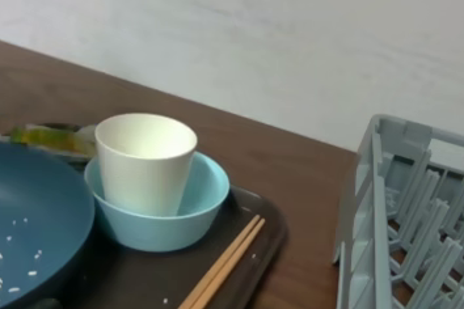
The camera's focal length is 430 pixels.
Question: What's the z-distance of the light-blue bowl from the camera?
1. 572 mm
2. 190 mm
3. 329 mm
Answer: 3.

Question: 80 mm of clearance, enough for the white cup at (146, 142)?
1. Yes
2. No
Answer: 1.

Question: how far the white cup at (146, 142) from the black tray at (119, 287)
1. 59 mm
2. 231 mm
3. 117 mm
4. 30 mm
Answer: 3.

